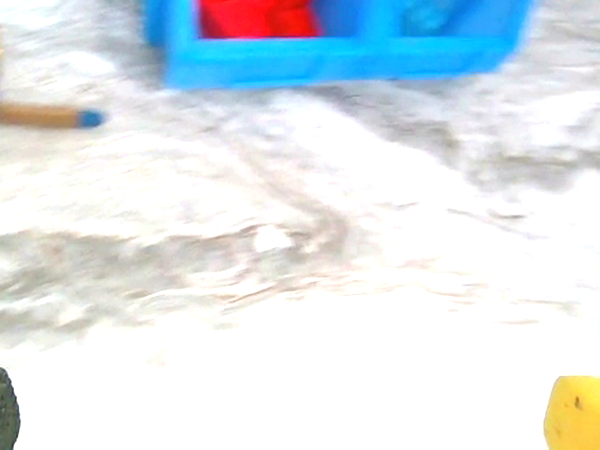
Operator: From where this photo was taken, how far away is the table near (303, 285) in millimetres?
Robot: about 353 mm
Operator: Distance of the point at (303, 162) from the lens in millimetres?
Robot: about 398 mm
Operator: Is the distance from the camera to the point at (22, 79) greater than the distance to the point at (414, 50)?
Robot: no
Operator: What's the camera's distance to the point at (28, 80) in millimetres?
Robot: about 346 mm
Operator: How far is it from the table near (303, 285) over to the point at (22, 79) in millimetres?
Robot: about 230 mm
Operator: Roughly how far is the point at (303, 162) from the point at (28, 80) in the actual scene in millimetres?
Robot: about 197 mm
